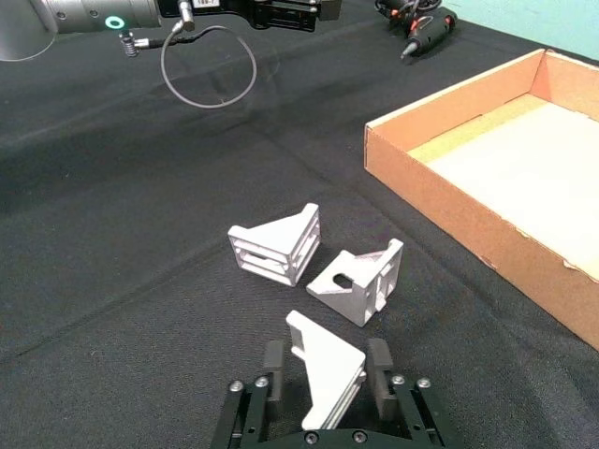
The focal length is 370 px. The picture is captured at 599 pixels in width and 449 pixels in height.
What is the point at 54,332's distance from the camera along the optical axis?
0.703 ft

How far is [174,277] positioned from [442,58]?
0.383 m

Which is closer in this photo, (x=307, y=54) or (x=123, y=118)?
(x=123, y=118)

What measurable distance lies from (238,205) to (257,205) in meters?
0.015

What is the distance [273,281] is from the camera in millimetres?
228

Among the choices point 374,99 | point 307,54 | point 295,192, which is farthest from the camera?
point 307,54

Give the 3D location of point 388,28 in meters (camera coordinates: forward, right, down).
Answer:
(0.492, 0.121, -0.265)

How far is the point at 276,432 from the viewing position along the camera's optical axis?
172mm

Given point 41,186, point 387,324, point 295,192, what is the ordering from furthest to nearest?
point 41,186
point 295,192
point 387,324

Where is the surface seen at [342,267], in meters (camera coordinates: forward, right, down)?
(0.222, 0.026, 0.025)

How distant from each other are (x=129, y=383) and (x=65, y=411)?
3.2cm

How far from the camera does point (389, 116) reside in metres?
0.272

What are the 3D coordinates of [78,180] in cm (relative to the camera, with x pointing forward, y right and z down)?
(31.5, -19.0, -3.9)

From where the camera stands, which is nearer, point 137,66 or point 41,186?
point 41,186

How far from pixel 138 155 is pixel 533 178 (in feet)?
1.070

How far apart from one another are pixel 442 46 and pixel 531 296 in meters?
0.356

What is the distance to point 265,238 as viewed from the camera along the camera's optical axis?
205 millimetres

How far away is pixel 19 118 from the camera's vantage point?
1.307ft

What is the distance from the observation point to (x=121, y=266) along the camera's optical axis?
0.806 feet

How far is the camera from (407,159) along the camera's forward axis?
243mm

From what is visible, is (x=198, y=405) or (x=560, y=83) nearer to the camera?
(x=198, y=405)

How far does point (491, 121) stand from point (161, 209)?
11.47 inches

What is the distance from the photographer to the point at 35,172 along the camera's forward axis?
1.074ft
